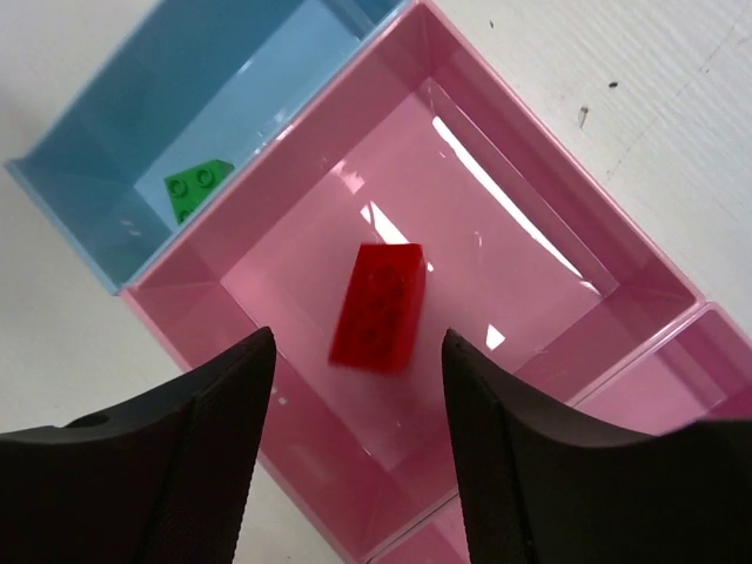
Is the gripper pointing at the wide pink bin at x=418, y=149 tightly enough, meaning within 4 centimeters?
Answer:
yes
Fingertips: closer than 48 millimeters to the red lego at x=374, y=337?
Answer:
no
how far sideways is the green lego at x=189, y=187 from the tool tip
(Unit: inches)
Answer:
left by 3.6 inches
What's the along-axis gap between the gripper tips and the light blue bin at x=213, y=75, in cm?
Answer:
roughly 15.1 centimeters
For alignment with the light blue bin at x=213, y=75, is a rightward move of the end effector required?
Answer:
no
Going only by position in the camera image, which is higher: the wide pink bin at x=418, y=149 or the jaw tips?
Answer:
the wide pink bin at x=418, y=149
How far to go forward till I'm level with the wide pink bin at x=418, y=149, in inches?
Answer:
roughly 4.8 inches
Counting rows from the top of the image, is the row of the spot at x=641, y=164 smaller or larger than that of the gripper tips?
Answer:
smaller
